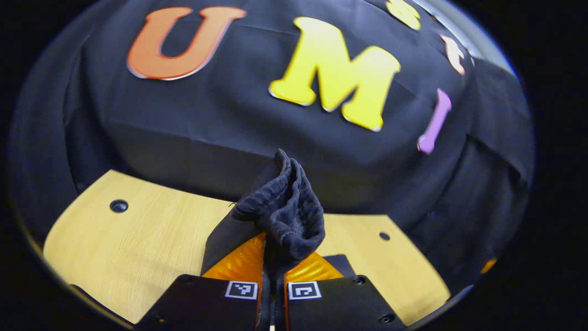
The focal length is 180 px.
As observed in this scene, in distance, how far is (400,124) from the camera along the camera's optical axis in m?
0.494

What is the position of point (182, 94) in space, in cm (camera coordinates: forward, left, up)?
(33.8, 26.7, 19.9)

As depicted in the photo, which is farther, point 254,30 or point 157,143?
point 157,143

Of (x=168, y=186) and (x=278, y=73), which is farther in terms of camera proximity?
(x=168, y=186)

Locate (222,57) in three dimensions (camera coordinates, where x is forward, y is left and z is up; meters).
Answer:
(0.324, 0.163, 0.293)

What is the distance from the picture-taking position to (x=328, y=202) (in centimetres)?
58.5

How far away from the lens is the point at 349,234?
521 millimetres

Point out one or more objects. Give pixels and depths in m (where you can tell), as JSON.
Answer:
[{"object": "table", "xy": [146, 237], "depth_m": 0.219}, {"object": "jeans", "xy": [284, 209]}]

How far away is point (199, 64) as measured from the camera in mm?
316

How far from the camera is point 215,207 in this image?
1.332 feet

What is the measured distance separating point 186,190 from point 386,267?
2.350 ft

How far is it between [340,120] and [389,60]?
11.36 inches

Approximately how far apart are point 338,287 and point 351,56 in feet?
1.715

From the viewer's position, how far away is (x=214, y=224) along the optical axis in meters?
0.347

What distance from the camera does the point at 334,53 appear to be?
1.206ft

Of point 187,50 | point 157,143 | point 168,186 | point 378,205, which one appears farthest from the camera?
point 378,205

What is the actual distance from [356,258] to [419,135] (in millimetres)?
529

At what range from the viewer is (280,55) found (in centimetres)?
35.4
